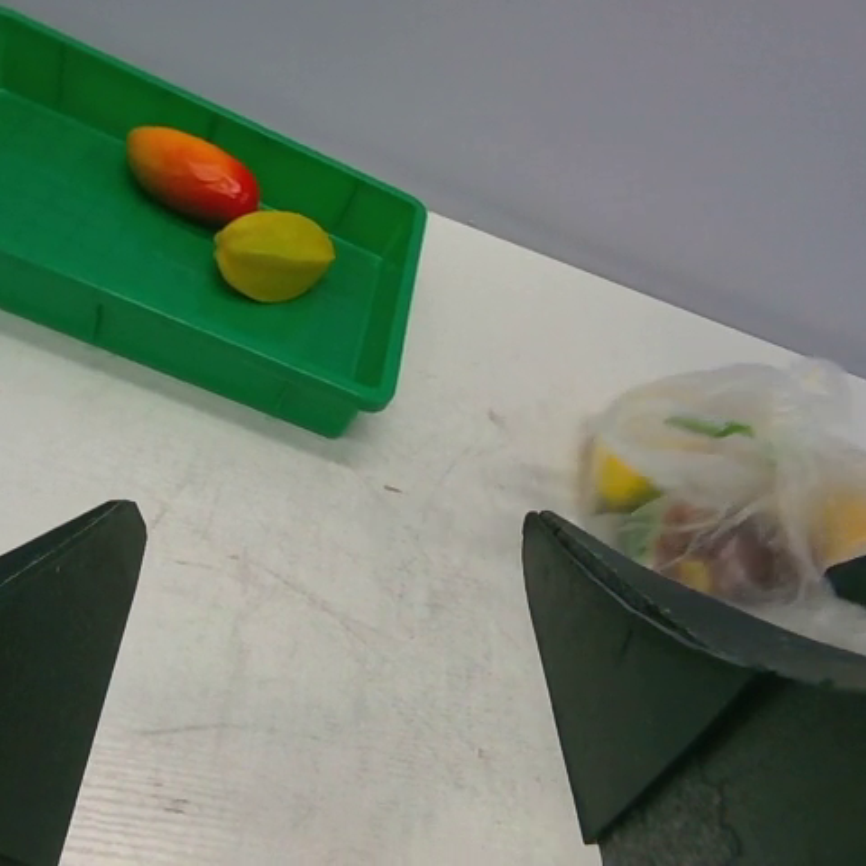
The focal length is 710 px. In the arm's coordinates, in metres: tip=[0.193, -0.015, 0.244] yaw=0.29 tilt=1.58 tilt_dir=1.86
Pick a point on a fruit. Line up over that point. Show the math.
Fruit: pixel (183, 170)
Going straight down, the gripper lands at: (151, 788)
Gap right in the image: about -0.062 m (measured parallel to the ground, though from here the point appears right of the landing spot)
Gap up in the image: about 0.400 m
Image right, in the arm's axes = (cos(yaw), sin(yaw)) = (cos(0.29), sin(0.29)) = (0.958, 0.286)
Image up, in the arm's axes = (-sin(yaw), cos(yaw)) = (-0.286, 0.958)
Move = gap right * image right + gap up * image up = -0.062 * (0.958, 0.286) + 0.400 * (-0.286, 0.958) = (-0.174, 0.365) m
Target = tip + move = (0.193, -0.015) + (-0.174, 0.365) = (0.019, 0.350) m
Length of the move = sqrt((-0.174)^2 + 0.365^2) = 0.404 m
Already lined up (within 0.02 m)? 0.404 >= 0.02, so no
